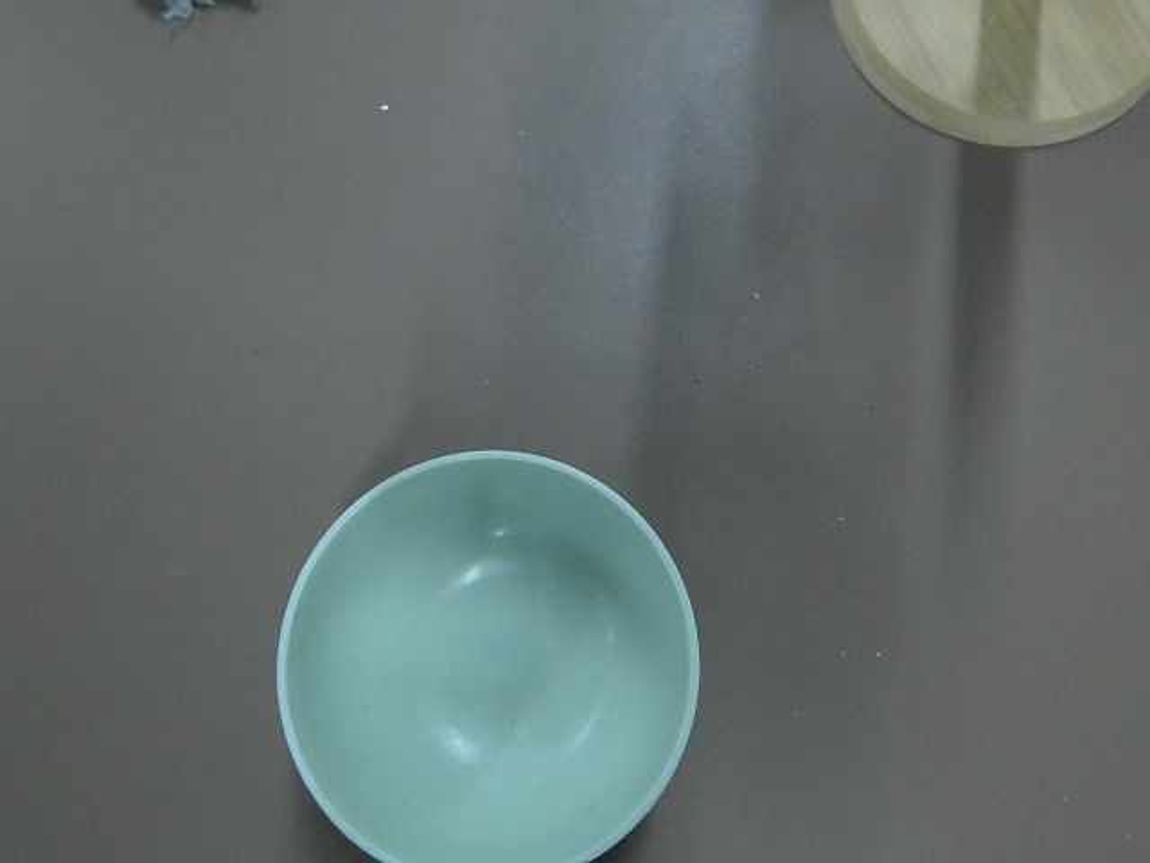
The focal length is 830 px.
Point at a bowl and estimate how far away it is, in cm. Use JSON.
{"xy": [489, 664], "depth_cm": 31.5}
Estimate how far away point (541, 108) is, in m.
0.365
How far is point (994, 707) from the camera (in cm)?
31.1
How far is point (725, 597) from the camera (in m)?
0.322
